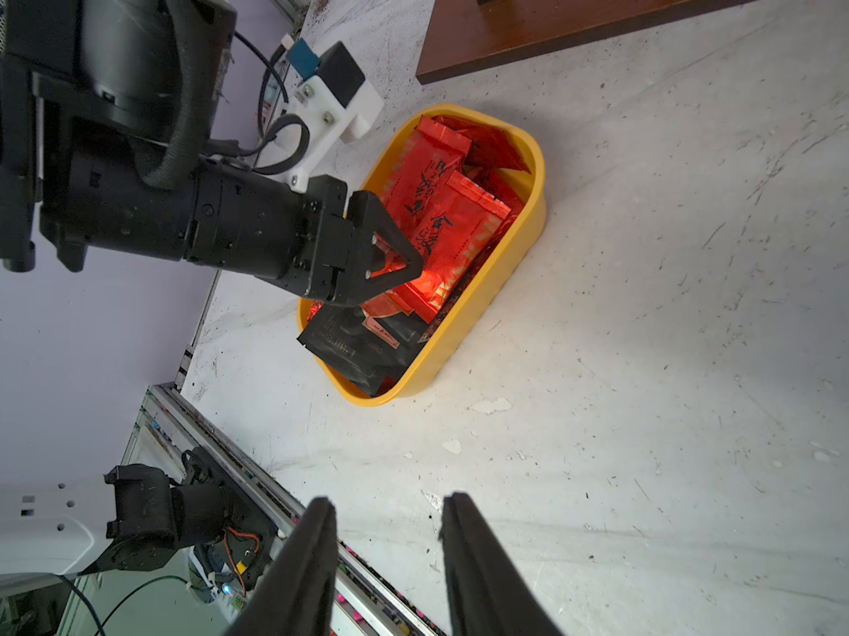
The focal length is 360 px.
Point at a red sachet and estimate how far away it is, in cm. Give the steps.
Location: (436, 149)
Endpoints: (398, 159), (439, 188)
Size in the image = √((439 − 398)² + (188 − 159)²) = 50 px
Physical size ≈ 4.5 cm
Depth = focal length × physical size / size in the image = 360 × 4.5 / 50 = 32.4 cm
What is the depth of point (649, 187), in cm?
26.8
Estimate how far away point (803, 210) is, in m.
0.218
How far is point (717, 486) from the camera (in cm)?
21.2
